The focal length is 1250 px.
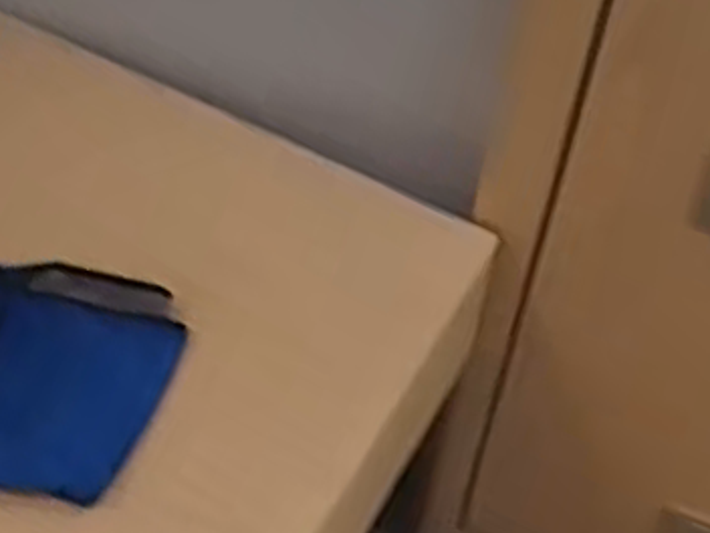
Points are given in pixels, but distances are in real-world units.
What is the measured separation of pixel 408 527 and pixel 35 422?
0.710m

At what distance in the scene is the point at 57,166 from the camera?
3.485 ft

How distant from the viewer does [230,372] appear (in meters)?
1.000

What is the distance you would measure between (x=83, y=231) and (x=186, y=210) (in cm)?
8.5

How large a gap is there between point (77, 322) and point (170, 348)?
0.239ft

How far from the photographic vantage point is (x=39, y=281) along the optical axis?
0.982m

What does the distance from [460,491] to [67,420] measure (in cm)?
60.7

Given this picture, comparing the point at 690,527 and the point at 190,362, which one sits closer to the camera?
the point at 190,362

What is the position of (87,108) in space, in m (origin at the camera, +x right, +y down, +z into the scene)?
(-0.229, -0.136, 1.083)

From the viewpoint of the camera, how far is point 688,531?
1344mm

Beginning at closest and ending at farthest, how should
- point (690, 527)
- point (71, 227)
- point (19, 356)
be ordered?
1. point (19, 356)
2. point (71, 227)
3. point (690, 527)

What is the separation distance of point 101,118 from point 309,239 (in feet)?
0.685

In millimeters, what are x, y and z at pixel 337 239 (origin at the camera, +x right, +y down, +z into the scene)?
(-14, -23, 1062)

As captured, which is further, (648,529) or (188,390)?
(648,529)

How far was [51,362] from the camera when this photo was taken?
36.98 inches

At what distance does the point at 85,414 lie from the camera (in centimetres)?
92.4

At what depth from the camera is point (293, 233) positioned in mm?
1050

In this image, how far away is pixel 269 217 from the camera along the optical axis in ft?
3.438

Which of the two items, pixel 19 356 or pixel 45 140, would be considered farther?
pixel 45 140

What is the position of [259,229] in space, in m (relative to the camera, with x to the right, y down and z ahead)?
(-0.080, -0.031, 1.046)

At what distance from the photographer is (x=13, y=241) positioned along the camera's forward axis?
1.027 metres

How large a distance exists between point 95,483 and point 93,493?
11 millimetres

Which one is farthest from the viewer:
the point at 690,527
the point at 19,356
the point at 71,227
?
the point at 690,527
